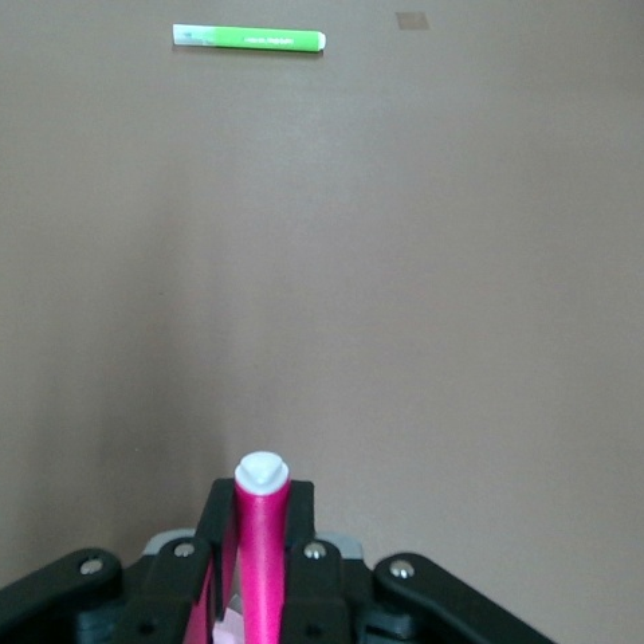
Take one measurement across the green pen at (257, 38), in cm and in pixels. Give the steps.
True size ≈ 13.1 cm
Edges: (173, 34), (324, 42)
Size in pixels = √((324 − 173)² + (42 − 34)²) = 151 px
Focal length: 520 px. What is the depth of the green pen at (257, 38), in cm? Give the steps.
Distance from the camera = focal length × true size ÷ size in pixels = 520 × 13.1 ÷ 151 = 45.1 cm
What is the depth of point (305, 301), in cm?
36.9
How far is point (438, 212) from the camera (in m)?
0.41
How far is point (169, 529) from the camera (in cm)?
30.7
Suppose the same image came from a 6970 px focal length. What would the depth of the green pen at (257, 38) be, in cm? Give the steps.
Distance from the camera = focal length × true size ÷ size in pixels = 6970 × 13.1 ÷ 151 = 604.7 cm
